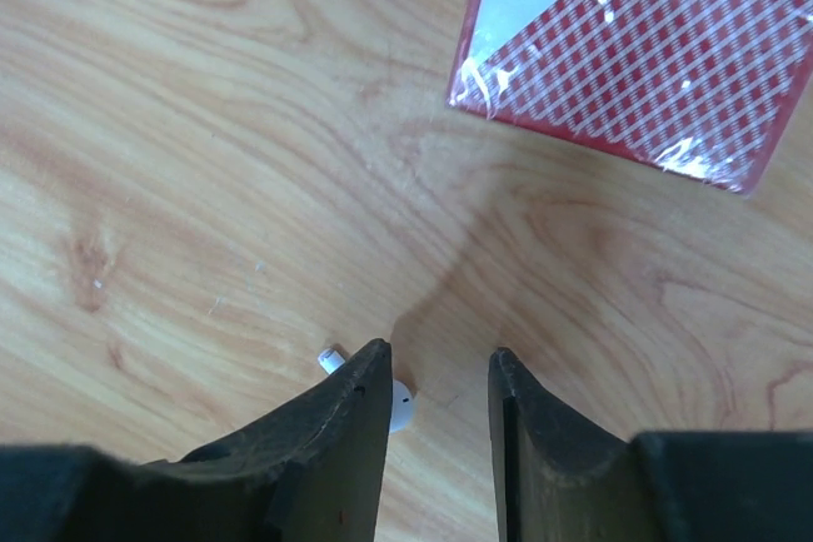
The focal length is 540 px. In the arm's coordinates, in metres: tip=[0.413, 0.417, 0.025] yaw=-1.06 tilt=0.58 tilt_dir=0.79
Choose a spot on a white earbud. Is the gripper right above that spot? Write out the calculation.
White earbud: at (402, 404)
Where the gripper would land: (442, 345)
Gap right in the picture ~ -0.013 m
Gap up in the picture ~ -0.021 m
Picture right, in the arm's axes = (cos(yaw), sin(yaw)) = (cos(-1.06), sin(-1.06)) = (0.489, -0.872)
Picture up, in the arm's axes = (-sin(yaw), cos(yaw)) = (0.872, 0.489)
Move = gap right * picture right + gap up * picture up = -0.013 * (0.489, -0.872) + (-0.021) * (0.872, 0.489) = (-0.025, 0.001) m
Goal = tip + move = (0.413, 0.417) + (-0.025, 0.001) = (0.388, 0.418) m
Length of the move = sqrt((-0.025)**2 + 0.001**2) = 0.025 m
Lined up (within 0.02 m)? 0.025 >= 0.02, so no
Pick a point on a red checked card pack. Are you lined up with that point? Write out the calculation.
Red checked card pack: at (649, 65)
Where the gripper would land: (442, 345)
Gap right in the picture ~ 0.046 m
Gap up in the picture ~ 0.073 m
Picture right, in the arm's axes = (cos(yaw), sin(yaw)) = (cos(-1.06), sin(-1.06)) = (0.489, -0.872)
Picture up, in the arm's axes = (-sin(yaw), cos(yaw)) = (0.872, 0.489)
Move = gap right * picture right + gap up * picture up = 0.046 * (0.489, -0.872) + 0.073 * (0.872, 0.489) = (0.086, -0.004) m
Goal = tip + move = (0.413, 0.417) + (0.086, -0.004) = (0.499, 0.413) m
Length of the move = sqrt(0.086**2 + (-0.004)**2) = 0.086 m
Lined up (within 0.02 m)? 0.086 >= 0.02, so no
